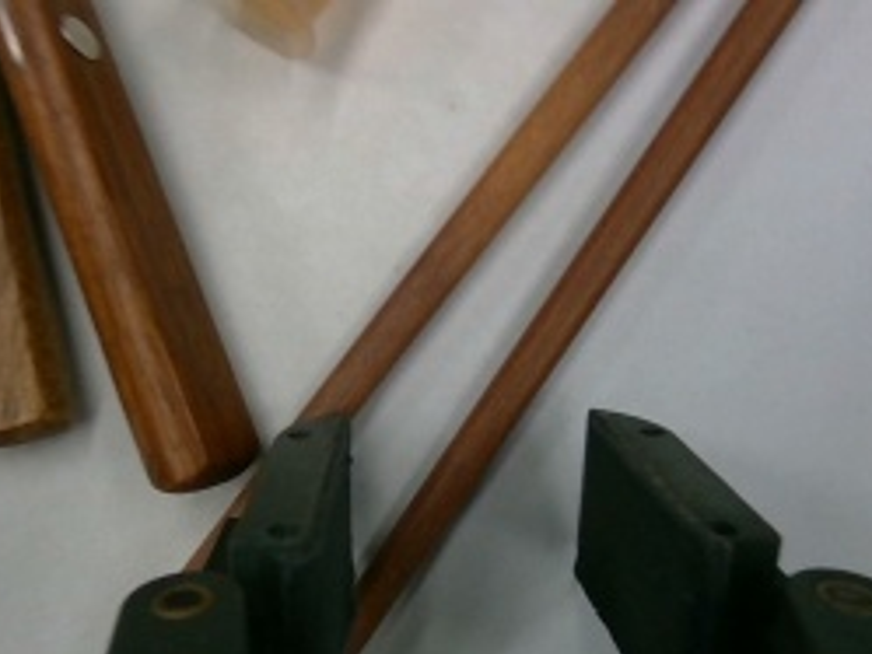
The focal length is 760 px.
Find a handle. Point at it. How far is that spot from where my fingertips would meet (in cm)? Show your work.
Where the fingertips would meet: at (470, 470), depth ≈ 11.4 cm
Handle: at (120, 229), depth ≈ 9.9 cm
Forward = object depth - fingertip depth = 9.9 - 11.4 = -1.5 cm
Right of the fingertips ≈ -4.7 cm
Down from the fingertips ≈ -3.3 cm
Distance = √(forward² + right² + down²) = √((-1.5)² + (-4.7)² + (-3.3)²) = 5.9 cm
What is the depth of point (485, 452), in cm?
11.3
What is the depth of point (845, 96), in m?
0.115
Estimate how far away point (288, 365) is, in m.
0.113
